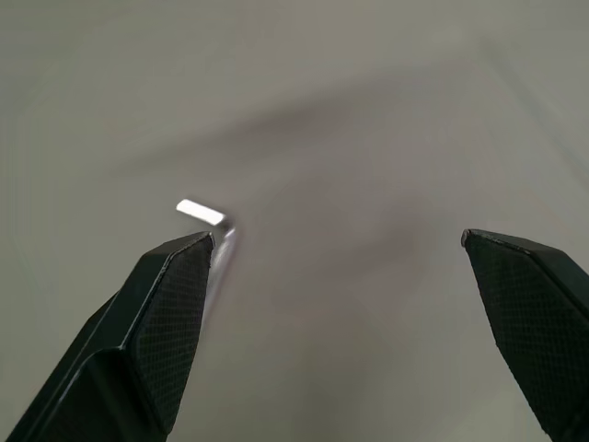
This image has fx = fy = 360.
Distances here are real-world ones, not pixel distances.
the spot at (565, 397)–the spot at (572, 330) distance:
1.3 cm
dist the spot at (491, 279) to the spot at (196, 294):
7.1 cm
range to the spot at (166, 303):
6.9 cm
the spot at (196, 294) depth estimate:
8.5 cm
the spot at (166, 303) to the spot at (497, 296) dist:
7.4 cm
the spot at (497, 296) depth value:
8.4 cm
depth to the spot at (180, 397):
7.4 cm
